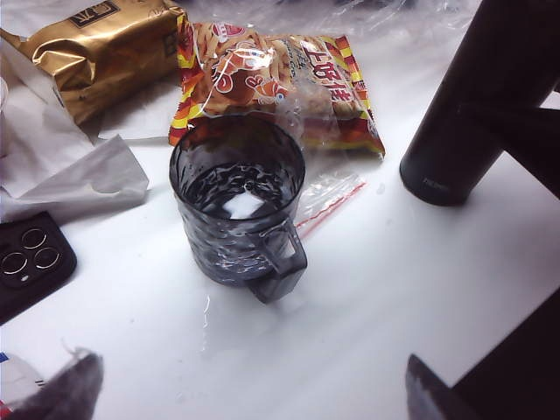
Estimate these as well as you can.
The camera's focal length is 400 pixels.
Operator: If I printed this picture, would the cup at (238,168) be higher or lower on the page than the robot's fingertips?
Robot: Higher.
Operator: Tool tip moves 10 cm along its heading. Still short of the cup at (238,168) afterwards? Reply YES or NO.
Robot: YES.
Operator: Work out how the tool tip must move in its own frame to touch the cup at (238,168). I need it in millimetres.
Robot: left 27, down 28 and forward 189
